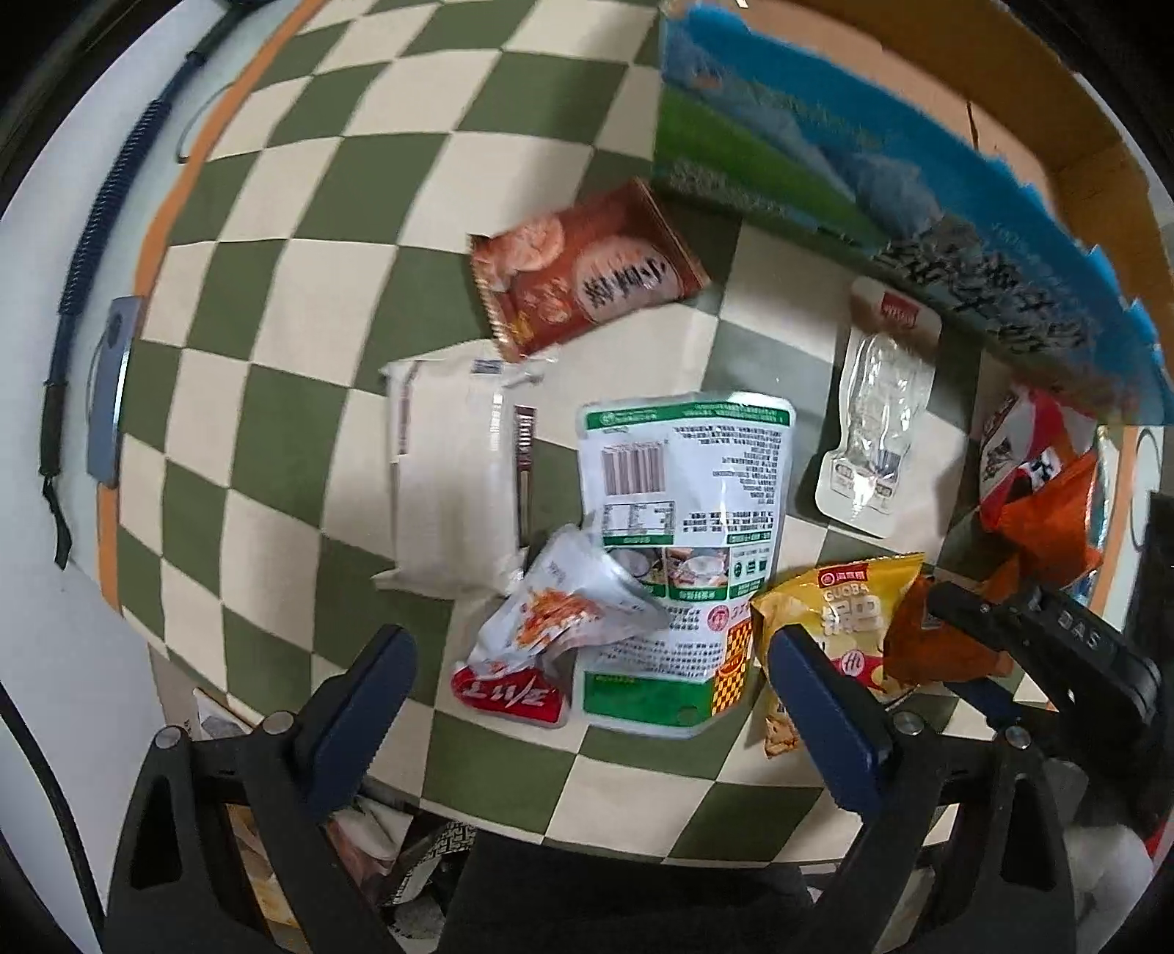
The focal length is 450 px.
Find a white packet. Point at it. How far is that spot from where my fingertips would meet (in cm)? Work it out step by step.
Where the fingertips would meet: at (588, 614), depth ~ 13.1 cm
White packet: at (458, 435), depth ~ 16.3 cm
Forward = object depth - fingertip depth = 16.3 - 13.1 = 3.2 cm
Right of the fingertips ~ -4.8 cm
Down from the fingertips ~ -5.8 cm
Total distance = sqrt(forward**2 + right**2 + down**2) = sqrt(3.2**2 + (-4.8)**2 + (-5.8)**2) = 8.2 cm
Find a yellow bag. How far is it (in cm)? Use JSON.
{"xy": [845, 604], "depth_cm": 16.8}
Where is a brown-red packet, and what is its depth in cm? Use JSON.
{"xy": [572, 269], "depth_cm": 16.8}
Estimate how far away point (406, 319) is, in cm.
18.1
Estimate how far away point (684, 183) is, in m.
0.153
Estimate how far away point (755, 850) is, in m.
0.209
